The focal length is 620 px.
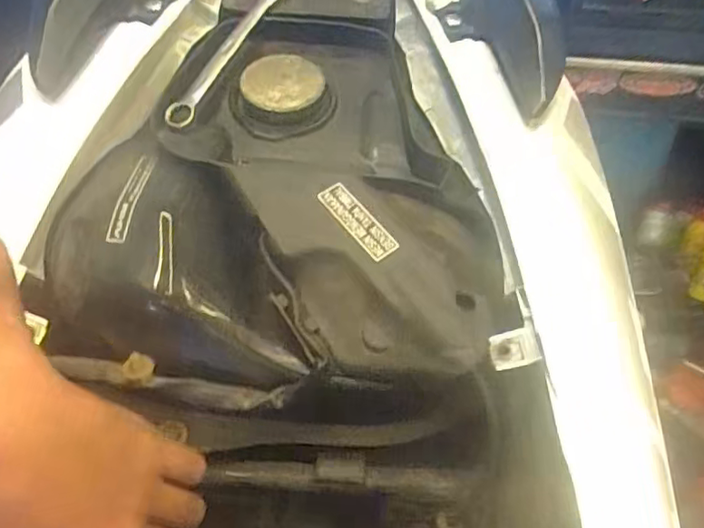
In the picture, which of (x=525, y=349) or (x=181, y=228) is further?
(x=181, y=228)

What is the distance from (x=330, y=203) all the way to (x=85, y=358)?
152mm

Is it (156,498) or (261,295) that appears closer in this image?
(156,498)

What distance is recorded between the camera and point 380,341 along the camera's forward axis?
1.028 feet

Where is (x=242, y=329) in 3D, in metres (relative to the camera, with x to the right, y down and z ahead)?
(-0.058, 0.035, 0.324)

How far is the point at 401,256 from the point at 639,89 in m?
0.888

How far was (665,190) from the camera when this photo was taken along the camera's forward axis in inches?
49.29

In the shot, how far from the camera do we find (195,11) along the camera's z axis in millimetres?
468

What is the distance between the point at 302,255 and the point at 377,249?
0.041 meters

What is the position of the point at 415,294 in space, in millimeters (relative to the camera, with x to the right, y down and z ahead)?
(33, 16, 322)

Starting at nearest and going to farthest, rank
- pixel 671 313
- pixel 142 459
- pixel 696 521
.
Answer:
pixel 142 459 < pixel 696 521 < pixel 671 313

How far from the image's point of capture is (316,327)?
12.68 inches

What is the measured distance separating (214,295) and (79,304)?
0.224 feet

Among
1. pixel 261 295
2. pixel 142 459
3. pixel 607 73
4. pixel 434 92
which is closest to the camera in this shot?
pixel 142 459

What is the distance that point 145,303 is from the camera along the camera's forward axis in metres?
0.320

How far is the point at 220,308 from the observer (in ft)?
1.071

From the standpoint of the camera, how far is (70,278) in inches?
12.49

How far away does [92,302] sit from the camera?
317mm

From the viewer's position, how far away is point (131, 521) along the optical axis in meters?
0.270

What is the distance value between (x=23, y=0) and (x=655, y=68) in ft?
3.842

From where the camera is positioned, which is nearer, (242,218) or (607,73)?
(242,218)

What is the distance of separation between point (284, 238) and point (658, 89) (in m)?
0.930

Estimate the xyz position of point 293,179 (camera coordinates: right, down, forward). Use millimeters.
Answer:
(-35, -50, 364)
